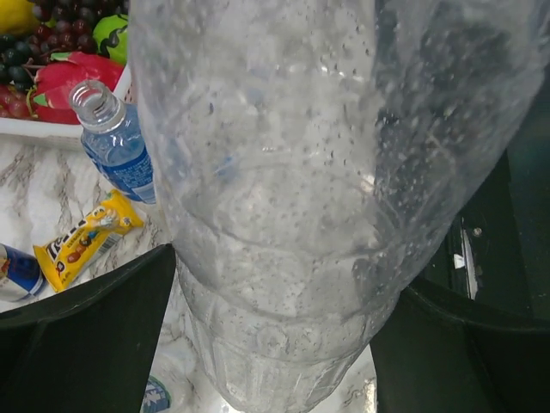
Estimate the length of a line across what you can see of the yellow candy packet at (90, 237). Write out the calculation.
Real span: about 11.9 cm
Opposite edges: (43, 272), (132, 208)
Apparent span = sqrt((132 - 43)^2 + (272 - 208)^2) = 110 px
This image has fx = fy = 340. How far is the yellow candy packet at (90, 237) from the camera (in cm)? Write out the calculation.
Distance from the camera = focal length * real span / apparent span = 340 * 11.9 / 110 = 36.8 cm
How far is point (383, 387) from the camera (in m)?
0.112
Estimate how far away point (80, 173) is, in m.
0.438
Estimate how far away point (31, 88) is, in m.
0.403
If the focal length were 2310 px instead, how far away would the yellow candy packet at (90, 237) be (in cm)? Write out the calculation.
Distance from the camera = focal length * real span / apparent span = 2310 * 11.9 / 110 = 249.9 cm
